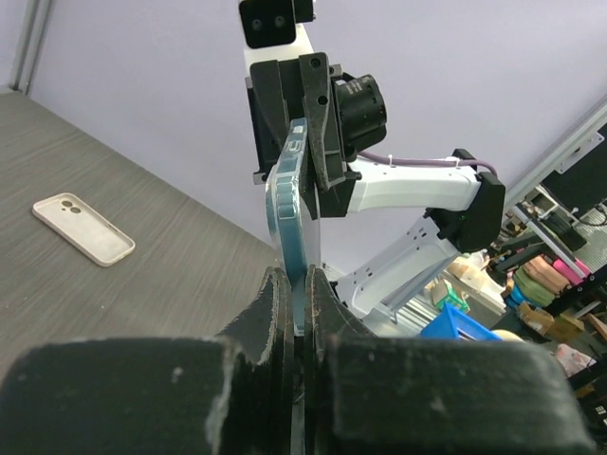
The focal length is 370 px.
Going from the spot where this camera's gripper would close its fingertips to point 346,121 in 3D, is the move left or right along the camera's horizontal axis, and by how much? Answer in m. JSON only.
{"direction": "right", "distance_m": 0.045}

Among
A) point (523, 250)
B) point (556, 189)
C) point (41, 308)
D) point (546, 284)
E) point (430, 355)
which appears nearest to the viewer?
point (430, 355)

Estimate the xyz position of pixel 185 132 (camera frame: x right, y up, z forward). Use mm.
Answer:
(-260, 213, 812)

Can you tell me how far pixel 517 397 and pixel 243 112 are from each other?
2.649ft

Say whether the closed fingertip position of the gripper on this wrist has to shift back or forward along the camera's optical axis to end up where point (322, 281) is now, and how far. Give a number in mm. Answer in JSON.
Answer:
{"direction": "back", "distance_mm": 23}

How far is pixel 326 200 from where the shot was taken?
0.403 meters

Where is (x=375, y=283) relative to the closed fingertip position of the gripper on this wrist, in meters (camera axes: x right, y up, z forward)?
(0.114, -0.067, 0.435)

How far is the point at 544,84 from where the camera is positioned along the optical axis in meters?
0.710

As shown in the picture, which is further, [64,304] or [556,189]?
[556,189]

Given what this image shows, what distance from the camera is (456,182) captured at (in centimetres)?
46.8

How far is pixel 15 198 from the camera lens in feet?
1.850

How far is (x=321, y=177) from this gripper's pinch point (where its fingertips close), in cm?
10.7

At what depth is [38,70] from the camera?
778 millimetres

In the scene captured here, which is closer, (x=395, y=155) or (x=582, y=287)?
(x=395, y=155)

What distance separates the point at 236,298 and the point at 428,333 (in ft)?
1.748

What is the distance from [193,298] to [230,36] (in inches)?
19.66

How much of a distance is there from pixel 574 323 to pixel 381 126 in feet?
14.714

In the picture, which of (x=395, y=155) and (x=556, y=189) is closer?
(x=395, y=155)

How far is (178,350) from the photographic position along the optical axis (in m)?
0.033

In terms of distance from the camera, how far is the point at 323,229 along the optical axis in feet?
3.020

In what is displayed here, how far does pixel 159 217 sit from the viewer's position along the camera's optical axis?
0.730 m

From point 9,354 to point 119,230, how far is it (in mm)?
255

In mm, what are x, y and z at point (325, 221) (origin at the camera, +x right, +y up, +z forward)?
(52, 20, 904)

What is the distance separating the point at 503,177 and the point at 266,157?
685mm

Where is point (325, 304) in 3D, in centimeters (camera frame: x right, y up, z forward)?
(0.6, -2.0, 10.2)

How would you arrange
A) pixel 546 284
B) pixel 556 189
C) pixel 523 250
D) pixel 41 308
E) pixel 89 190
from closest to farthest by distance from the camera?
pixel 41 308 → pixel 89 190 → pixel 556 189 → pixel 523 250 → pixel 546 284

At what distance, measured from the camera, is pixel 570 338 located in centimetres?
379.1
